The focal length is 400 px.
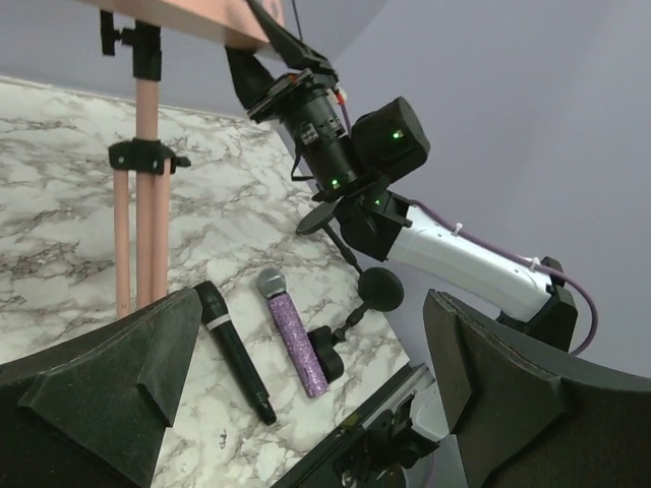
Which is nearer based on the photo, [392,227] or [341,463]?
[392,227]

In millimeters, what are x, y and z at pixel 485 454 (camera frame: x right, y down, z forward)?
(38, 50, 96)

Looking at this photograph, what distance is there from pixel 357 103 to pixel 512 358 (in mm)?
969

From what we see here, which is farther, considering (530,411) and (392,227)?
(392,227)

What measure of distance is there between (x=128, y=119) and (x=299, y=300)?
18.32 inches

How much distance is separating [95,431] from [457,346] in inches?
3.71

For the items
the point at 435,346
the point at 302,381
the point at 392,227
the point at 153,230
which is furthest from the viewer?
the point at 302,381

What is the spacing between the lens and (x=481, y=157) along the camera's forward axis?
32.70 inches

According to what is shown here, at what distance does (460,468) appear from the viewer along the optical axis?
0.86 metres

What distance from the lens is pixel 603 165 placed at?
0.71 metres

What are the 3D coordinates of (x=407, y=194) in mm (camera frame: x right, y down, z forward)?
(183, -127, 932)

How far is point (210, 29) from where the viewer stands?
340 mm

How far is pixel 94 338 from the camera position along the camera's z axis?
9.5 centimetres

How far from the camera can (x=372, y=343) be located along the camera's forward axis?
34.71 inches

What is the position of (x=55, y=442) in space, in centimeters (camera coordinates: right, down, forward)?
(-5.1, 3.6, 7.3)

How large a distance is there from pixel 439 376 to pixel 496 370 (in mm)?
48

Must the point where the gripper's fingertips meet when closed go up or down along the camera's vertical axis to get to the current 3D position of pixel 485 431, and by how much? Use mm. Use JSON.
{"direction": "down", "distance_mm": 26}

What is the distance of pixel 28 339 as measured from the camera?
44.8 centimetres

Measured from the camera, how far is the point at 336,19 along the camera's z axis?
86.4 centimetres

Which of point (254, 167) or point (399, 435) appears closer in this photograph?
point (399, 435)

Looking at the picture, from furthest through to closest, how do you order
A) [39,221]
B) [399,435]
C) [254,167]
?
[254,167]
[399,435]
[39,221]

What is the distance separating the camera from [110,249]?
1.876 ft

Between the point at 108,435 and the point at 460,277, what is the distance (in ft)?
1.35

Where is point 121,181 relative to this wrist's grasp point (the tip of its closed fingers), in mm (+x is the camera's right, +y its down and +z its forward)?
(-193, -84, 232)

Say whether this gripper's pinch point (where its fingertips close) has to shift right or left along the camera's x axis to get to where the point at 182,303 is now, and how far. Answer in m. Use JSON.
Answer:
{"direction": "left", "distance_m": 0.043}

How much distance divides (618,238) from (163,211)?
2.491ft

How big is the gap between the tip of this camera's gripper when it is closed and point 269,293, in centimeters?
57.0
